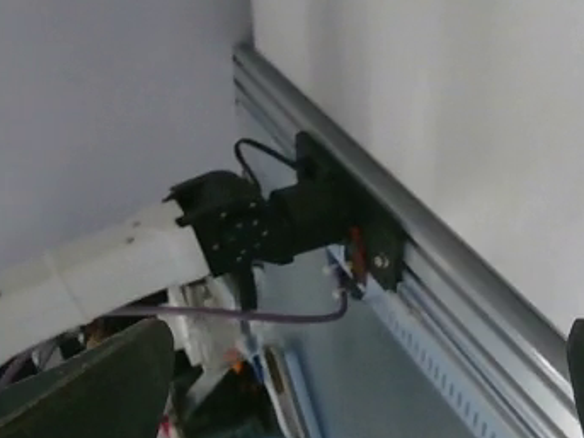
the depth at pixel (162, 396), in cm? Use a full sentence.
From where the picture was taken, pixel (162, 396) is about 14.6 cm away.
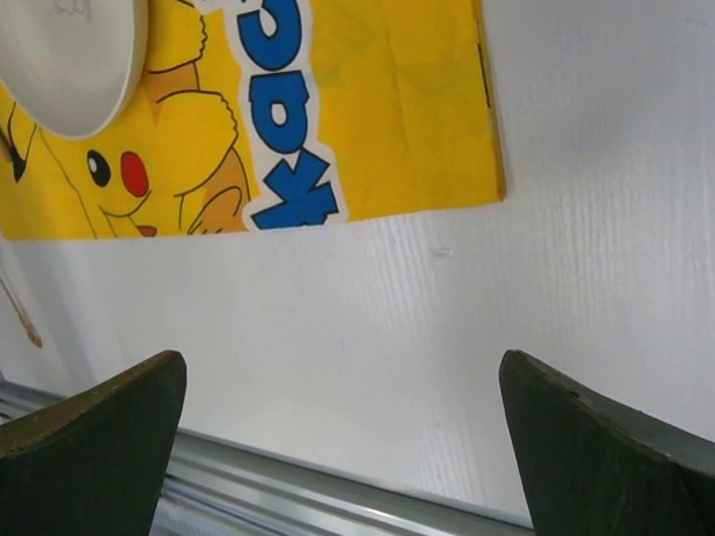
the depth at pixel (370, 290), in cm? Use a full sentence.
From where the picture was taken, pixel (370, 290) is about 32.1 cm away.
